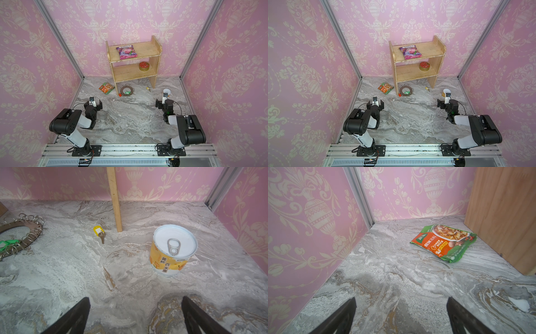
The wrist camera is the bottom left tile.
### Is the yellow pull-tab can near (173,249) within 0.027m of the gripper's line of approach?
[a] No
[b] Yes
a

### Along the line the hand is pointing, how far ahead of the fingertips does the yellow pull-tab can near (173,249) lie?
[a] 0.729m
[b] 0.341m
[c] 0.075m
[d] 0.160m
c

